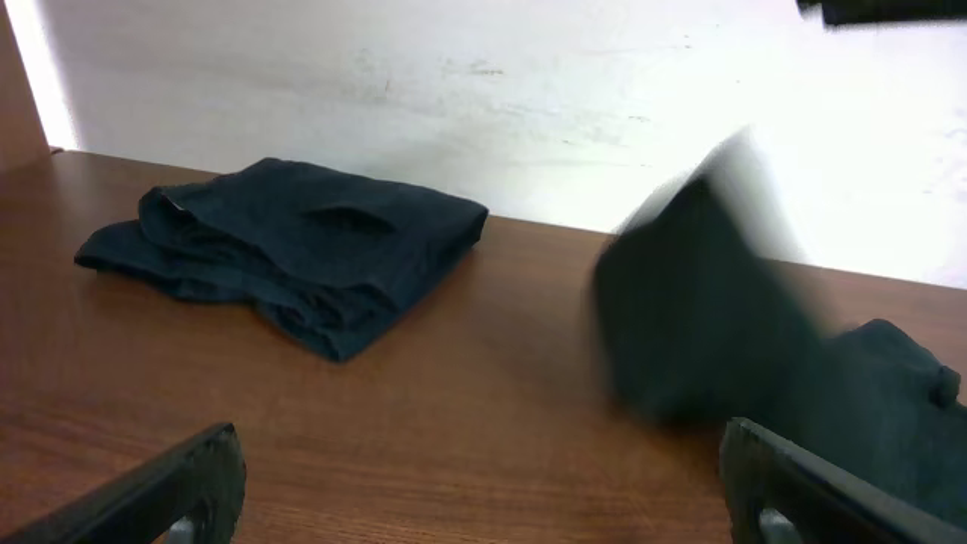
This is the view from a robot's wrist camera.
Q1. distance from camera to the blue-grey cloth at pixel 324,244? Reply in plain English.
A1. It's 42.8 cm away.

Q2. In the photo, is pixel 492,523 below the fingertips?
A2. Yes.

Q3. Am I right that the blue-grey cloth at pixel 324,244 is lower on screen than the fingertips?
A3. No.

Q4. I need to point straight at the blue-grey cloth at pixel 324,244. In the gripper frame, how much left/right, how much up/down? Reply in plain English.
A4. It's 14.1 cm left and 9.4 cm down.

